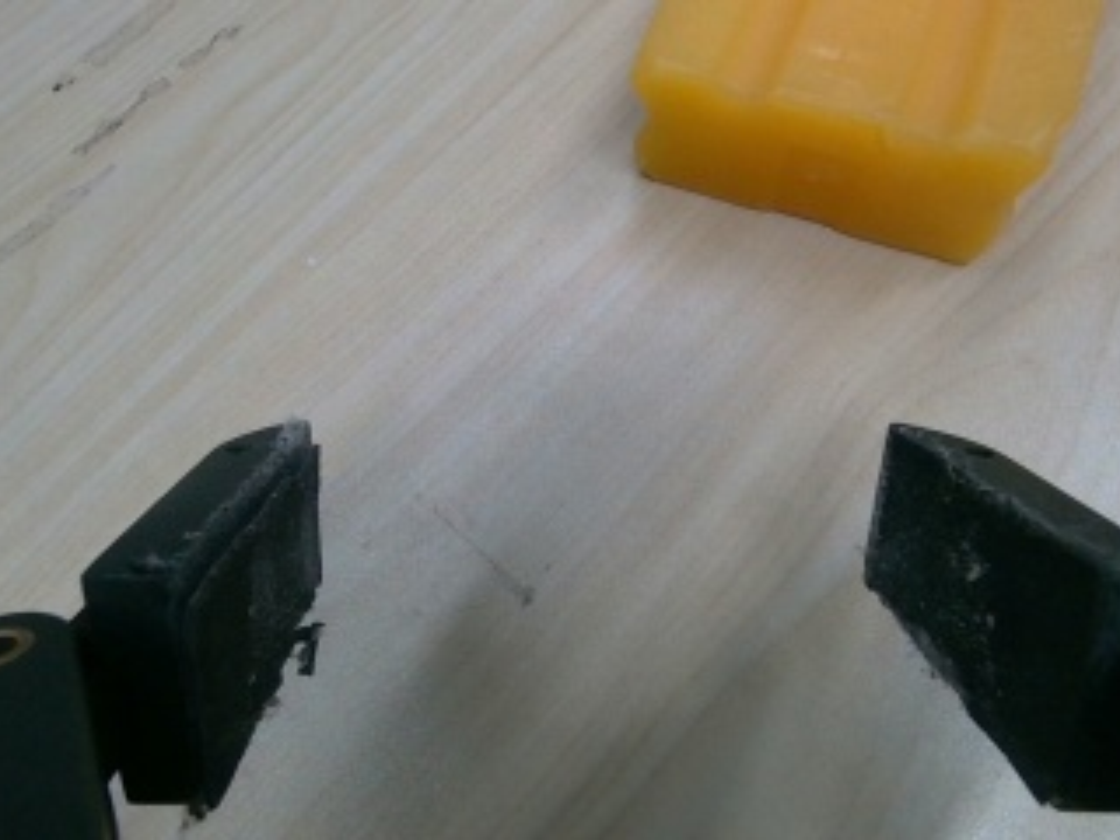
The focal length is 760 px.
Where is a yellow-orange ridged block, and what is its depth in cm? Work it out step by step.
Position in the image: (866, 113)
Endpoints: (645, 131), (1062, 131)
Span in the image = 1062 - 645 = 417 px
Physical span: about 6.7 cm
Depth = focal length * physical span / span in the image = 760 * 6.7 / 417 = 12.2 cm
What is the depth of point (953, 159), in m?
0.120
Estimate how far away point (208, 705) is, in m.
0.068
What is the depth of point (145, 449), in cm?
15.1
